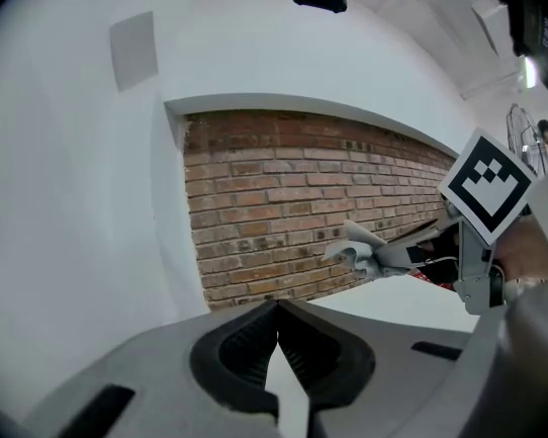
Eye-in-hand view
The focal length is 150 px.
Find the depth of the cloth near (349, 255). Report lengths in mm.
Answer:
196
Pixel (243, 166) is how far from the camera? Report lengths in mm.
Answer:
563
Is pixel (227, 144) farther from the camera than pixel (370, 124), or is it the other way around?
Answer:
pixel (370, 124)
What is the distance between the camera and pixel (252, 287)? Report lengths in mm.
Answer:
571
